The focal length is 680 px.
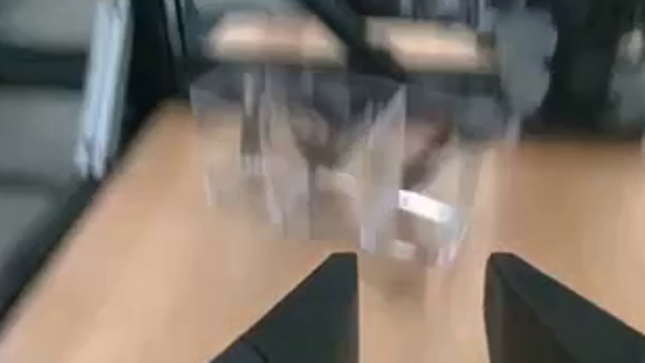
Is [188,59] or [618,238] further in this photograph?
[188,59]

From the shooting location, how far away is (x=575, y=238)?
42.1 cm

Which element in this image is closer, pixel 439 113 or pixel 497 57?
pixel 439 113

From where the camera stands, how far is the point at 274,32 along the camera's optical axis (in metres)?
0.60

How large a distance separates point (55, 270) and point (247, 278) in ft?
0.38

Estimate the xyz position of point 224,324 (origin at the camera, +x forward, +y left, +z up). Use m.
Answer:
(0.373, 0.053, -0.078)

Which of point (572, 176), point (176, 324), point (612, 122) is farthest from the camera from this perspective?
point (612, 122)

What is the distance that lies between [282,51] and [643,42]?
29.3 centimetres

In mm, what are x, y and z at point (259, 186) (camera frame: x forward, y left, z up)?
(467, 42, -4)

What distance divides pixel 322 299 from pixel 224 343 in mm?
291

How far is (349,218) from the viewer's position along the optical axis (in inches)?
17.17

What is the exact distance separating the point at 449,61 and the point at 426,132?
0.20m

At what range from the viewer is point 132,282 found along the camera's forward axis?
0.40 metres

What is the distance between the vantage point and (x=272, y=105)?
39.0cm

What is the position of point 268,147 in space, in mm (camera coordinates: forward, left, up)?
(481, 38, 24)

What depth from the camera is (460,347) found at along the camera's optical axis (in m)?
0.36

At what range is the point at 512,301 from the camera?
3.50 inches

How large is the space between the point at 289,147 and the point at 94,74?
6.16 inches

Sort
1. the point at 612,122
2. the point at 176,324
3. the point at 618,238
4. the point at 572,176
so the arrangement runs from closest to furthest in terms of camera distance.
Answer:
the point at 176,324 → the point at 618,238 → the point at 572,176 → the point at 612,122

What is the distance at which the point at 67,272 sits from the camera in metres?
0.41

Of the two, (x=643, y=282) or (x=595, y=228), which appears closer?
(x=643, y=282)

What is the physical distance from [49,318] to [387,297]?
0.616 feet

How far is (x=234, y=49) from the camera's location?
0.58m
